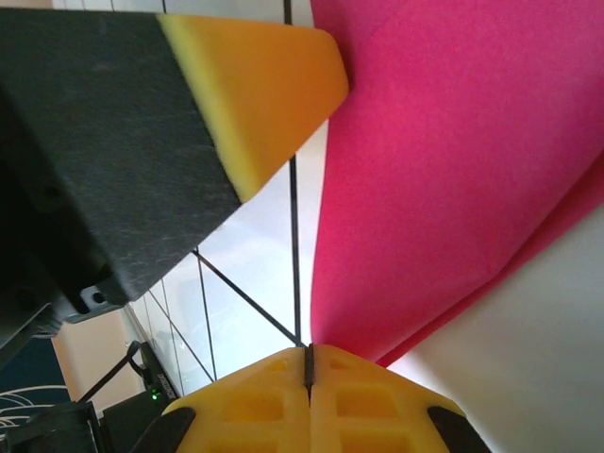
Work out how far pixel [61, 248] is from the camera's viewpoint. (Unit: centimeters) 8.3 centimetres.
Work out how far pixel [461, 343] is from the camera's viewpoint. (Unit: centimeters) 8.1 centimetres.
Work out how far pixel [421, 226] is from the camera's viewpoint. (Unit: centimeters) 8.1 centimetres.
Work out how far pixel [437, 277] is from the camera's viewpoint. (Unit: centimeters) 8.1 centimetres.
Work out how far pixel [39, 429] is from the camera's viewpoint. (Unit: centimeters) 33.4 centimetres.
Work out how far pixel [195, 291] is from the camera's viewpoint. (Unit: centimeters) 24.1 centimetres.
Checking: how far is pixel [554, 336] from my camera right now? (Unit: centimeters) 6.5 centimetres.
